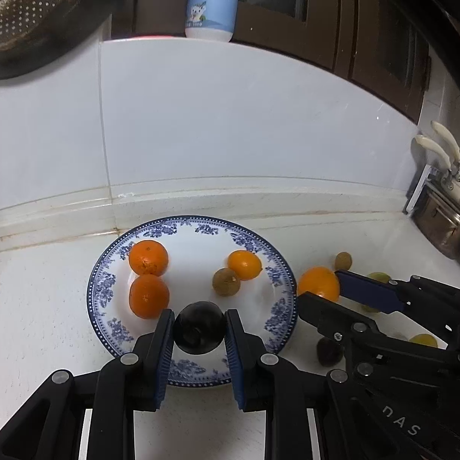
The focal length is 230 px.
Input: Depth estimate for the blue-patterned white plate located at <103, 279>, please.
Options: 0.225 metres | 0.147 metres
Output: 0.225 metres
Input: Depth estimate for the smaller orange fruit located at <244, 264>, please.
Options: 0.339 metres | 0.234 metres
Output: 0.234 metres
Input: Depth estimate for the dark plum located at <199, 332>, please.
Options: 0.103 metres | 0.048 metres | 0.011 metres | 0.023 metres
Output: 0.103 metres
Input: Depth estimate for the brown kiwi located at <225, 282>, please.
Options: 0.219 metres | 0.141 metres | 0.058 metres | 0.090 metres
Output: 0.219 metres
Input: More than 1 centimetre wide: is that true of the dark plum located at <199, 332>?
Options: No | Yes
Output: Yes
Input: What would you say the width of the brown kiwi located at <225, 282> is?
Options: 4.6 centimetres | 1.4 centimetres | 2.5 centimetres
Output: 2.5 centimetres
